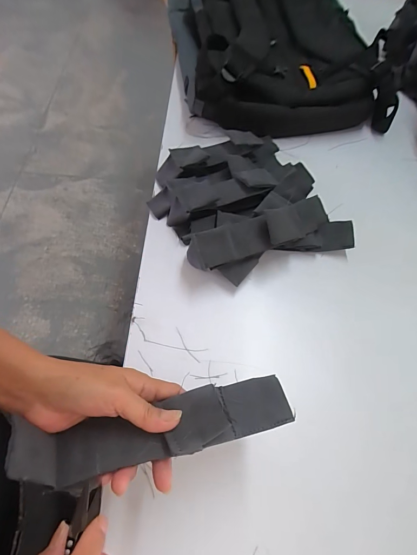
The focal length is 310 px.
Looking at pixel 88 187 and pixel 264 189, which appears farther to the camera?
pixel 88 187

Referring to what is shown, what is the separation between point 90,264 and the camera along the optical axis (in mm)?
1418

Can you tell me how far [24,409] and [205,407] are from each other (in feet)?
0.434

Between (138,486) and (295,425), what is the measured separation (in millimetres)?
184

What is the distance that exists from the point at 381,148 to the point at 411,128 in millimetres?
108

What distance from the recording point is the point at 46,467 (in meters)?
0.190

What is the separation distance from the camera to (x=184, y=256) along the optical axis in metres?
0.453

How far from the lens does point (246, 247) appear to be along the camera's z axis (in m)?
0.417

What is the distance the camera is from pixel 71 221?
157.1 centimetres

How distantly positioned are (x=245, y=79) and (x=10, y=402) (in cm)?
57.4

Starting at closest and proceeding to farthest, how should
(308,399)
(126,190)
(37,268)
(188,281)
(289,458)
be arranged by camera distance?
(289,458), (308,399), (188,281), (37,268), (126,190)

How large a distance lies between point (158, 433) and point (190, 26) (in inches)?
34.46

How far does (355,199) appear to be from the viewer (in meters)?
0.539

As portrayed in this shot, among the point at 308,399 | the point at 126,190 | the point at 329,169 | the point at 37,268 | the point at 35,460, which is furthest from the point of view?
the point at 126,190

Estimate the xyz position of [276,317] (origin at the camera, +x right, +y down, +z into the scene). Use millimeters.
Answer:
(88, 56, 411)

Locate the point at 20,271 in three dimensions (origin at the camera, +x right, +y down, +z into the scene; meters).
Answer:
(-0.847, -0.015, 1.393)

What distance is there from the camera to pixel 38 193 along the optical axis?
1729 mm

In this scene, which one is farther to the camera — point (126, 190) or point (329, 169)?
point (126, 190)

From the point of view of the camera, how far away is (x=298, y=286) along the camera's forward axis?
1.441ft

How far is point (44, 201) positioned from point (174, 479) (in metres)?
1.723

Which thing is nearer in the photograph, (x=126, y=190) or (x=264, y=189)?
(x=264, y=189)

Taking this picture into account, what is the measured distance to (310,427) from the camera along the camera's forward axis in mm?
348

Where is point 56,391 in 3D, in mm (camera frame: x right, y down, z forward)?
(-105, 80, 204)
